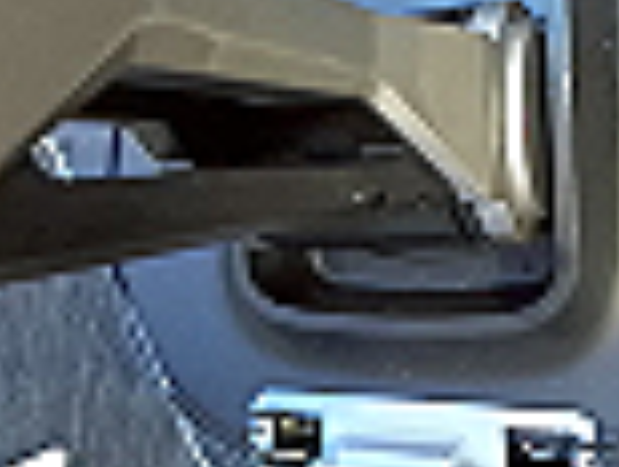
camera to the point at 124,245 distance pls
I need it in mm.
about 169 mm

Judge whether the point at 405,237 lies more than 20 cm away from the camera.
yes

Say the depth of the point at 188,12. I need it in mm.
about 177 mm

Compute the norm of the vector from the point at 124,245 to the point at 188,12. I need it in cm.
about 5.9 cm

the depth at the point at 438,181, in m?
about 0.309 m

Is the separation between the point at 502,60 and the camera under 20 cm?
no

